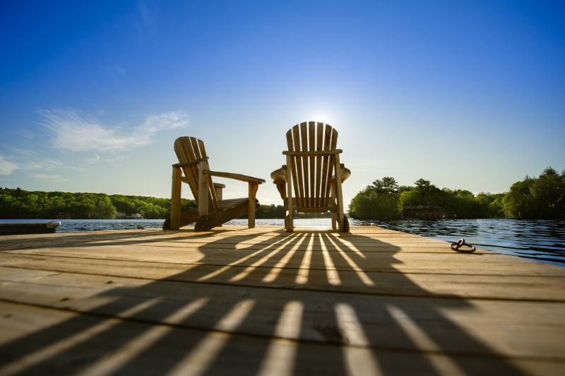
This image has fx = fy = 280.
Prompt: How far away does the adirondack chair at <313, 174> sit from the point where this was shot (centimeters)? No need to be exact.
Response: 244 centimeters

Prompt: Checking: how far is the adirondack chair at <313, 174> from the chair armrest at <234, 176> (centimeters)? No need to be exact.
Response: 69 centimeters

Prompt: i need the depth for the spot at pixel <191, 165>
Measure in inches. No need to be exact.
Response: 100 inches

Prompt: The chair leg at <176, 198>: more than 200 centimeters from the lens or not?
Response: yes

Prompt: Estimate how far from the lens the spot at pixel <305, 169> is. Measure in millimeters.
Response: 2418 millimeters

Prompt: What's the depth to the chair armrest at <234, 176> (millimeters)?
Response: 2512 millimeters

